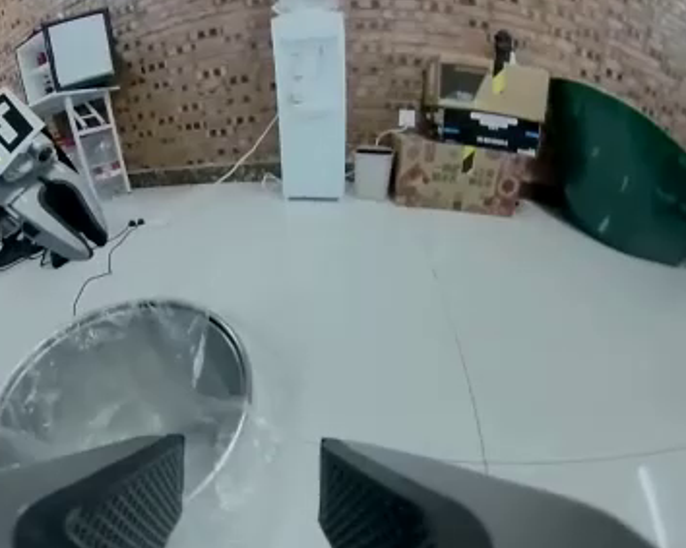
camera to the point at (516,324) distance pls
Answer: 76.8 cm
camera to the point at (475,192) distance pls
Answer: 141.5 cm
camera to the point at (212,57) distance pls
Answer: 140.3 cm
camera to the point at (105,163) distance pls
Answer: 149.2 cm
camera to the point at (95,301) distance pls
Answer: 67.9 cm
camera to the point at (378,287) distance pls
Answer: 85.4 cm
